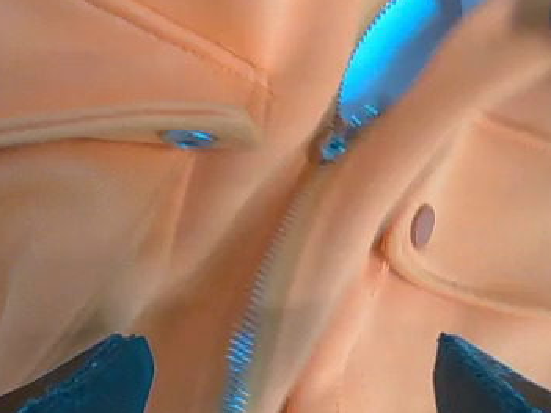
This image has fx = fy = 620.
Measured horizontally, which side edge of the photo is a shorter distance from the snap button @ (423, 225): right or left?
right
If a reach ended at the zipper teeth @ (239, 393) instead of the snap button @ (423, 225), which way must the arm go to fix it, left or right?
right
